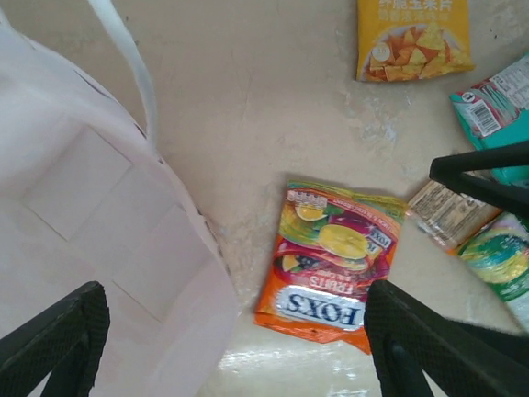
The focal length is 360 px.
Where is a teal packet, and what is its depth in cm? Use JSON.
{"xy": [493, 108], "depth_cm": 37.4}
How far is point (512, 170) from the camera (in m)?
0.38
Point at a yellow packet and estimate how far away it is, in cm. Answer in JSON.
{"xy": [413, 25], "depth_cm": 39.8}
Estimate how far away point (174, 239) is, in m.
0.40
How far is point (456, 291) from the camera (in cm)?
39.6
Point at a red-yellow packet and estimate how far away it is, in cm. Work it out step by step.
Position in the image: (338, 234)
Opposite edges: (311, 339), (348, 190)
Span in pixels = √((348 − 311)² + (339 − 190)²) = 154 px
Physical span ≈ 16.4 cm
Distance = focal length × physical span / span in pixels = 360 × 16.4 / 154 = 38.3 cm
